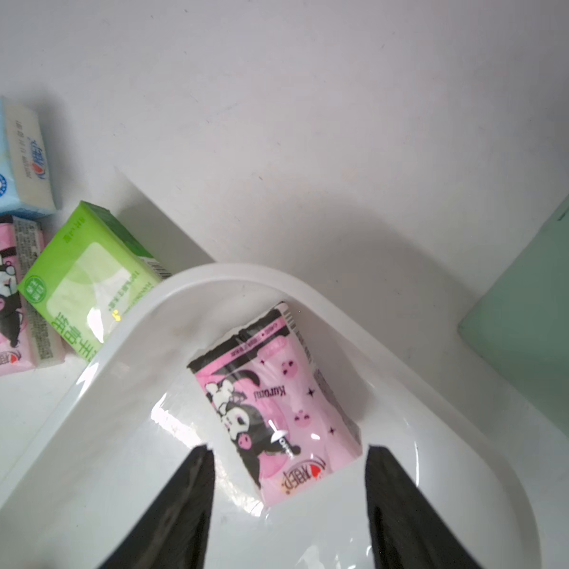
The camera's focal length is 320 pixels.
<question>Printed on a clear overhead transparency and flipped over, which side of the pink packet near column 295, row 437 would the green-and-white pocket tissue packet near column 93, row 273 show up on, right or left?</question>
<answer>right</answer>
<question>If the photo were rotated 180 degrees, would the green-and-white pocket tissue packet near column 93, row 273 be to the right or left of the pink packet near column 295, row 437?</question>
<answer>right</answer>
